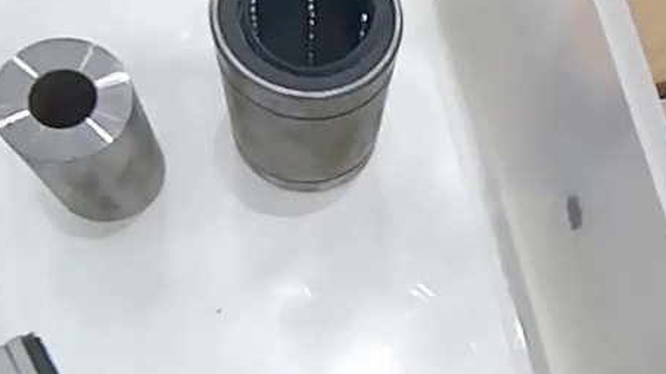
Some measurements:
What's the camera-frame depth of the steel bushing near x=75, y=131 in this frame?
0.190 m
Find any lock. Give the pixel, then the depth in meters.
Not visible
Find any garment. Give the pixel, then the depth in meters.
Can't see any garment
